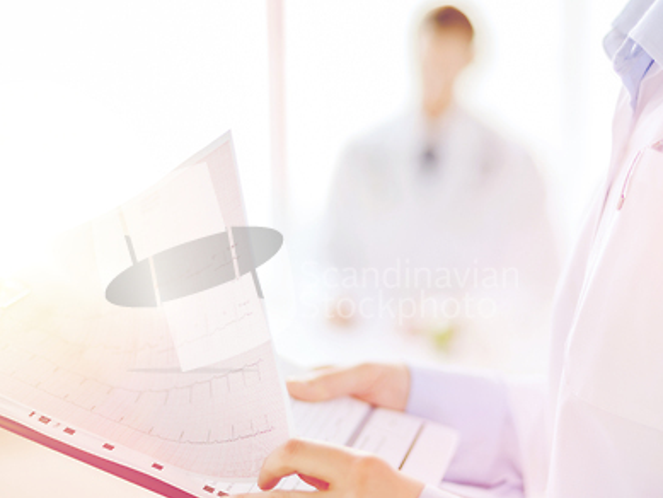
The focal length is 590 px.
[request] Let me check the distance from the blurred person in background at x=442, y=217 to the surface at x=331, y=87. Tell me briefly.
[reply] About 0.42 meters.
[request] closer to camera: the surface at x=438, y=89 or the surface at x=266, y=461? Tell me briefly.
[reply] the surface at x=266, y=461
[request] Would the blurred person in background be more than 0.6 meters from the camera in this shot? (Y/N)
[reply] Y.
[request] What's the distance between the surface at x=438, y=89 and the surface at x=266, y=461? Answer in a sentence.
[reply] My estimate is 1.25 meters.
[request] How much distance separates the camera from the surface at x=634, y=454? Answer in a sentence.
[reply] That's 0.46 meters.
